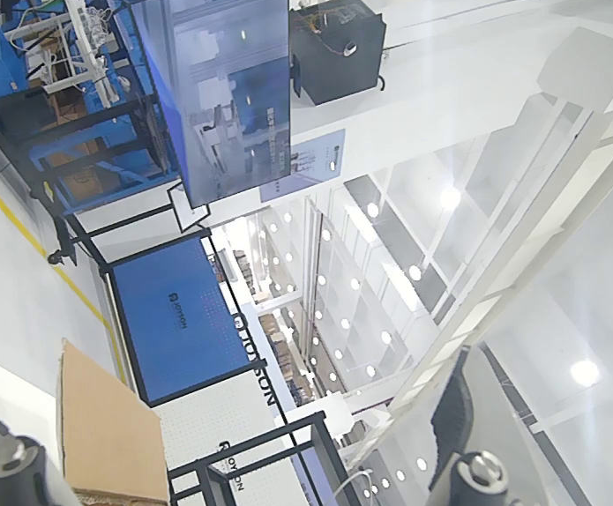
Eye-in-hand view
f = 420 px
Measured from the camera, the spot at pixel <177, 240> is 4.2 m away.
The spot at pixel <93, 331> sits 3.0 m from the camera.
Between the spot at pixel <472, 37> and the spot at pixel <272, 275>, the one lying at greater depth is the spot at pixel <272, 275>.
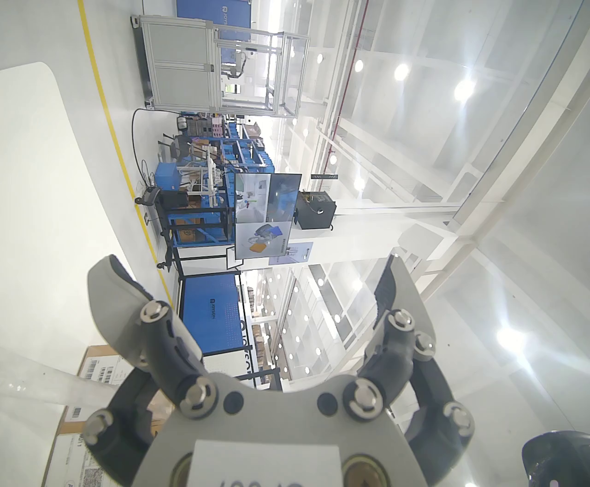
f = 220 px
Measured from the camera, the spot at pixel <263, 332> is 6.0 m away.
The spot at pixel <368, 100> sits 4.3 m from the camera.
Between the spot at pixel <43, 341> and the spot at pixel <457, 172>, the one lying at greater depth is the spot at pixel <457, 172>.
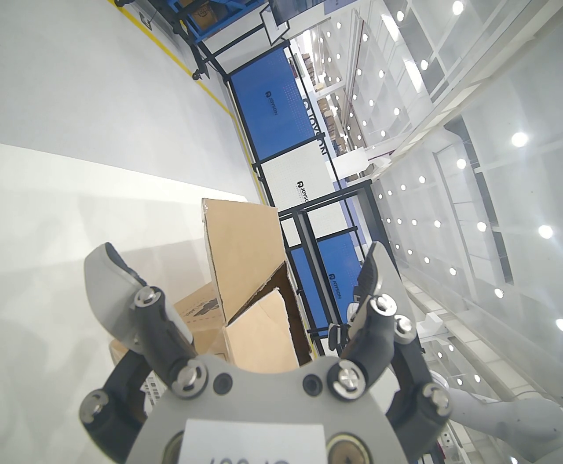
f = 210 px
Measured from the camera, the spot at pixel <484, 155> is 3.7 m away.
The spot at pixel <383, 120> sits 5.1 m from the camera.
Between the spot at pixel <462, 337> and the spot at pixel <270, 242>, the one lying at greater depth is the spot at pixel <462, 337>.
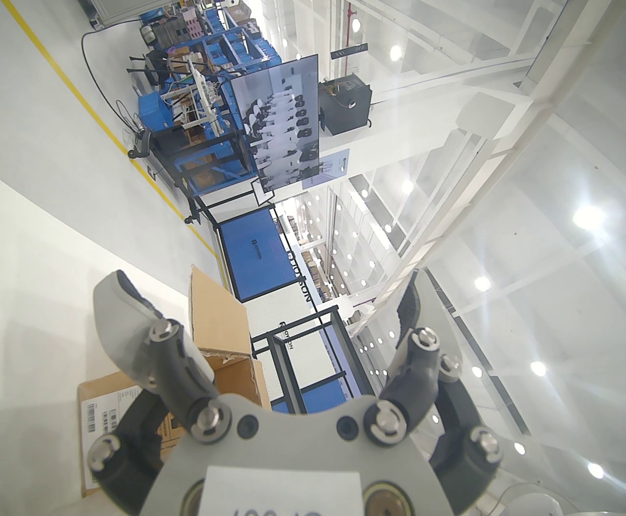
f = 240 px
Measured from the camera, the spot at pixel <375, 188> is 5.4 m away.
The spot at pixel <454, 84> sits 3.2 m from the camera.
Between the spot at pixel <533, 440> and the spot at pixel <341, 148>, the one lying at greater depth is the spot at pixel <533, 440>.
